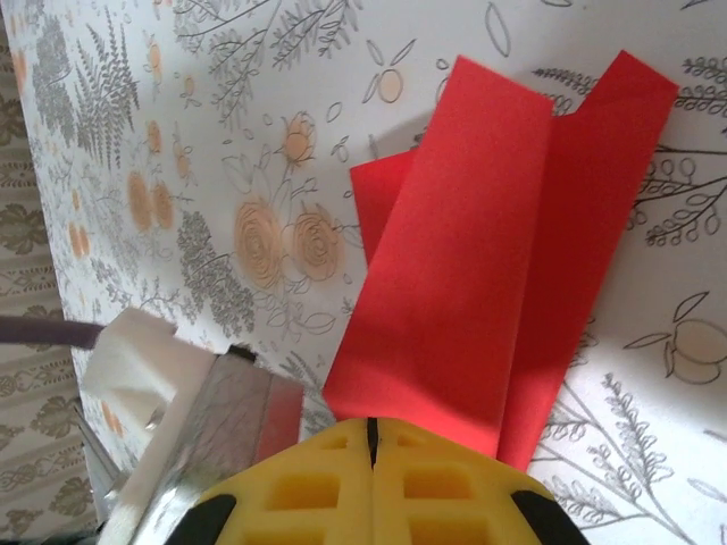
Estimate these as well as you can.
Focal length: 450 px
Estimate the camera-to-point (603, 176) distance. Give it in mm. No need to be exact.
91 millimeters or so.

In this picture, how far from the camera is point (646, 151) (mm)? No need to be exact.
Maybe 86 millimeters.

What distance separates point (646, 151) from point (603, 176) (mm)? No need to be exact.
Best guess: 9 millimeters.

